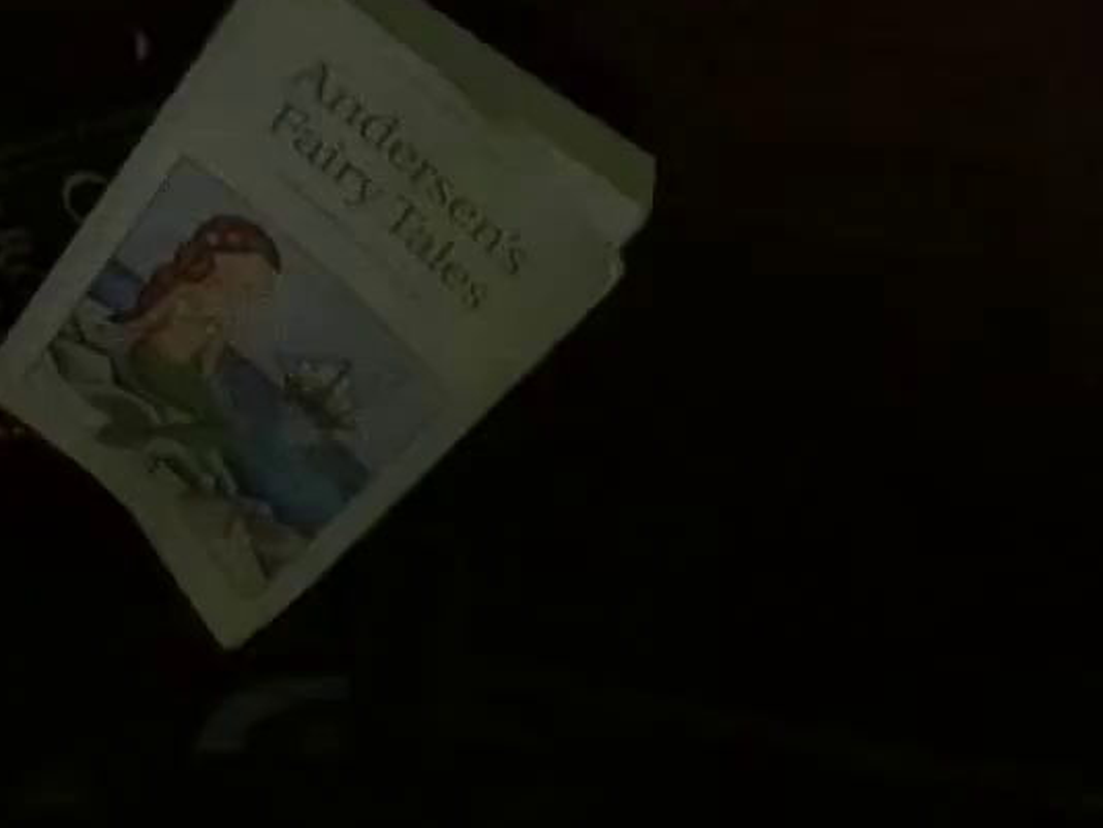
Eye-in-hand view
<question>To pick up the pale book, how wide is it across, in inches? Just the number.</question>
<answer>5.2</answer>
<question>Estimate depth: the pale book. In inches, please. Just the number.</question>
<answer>18.0</answer>
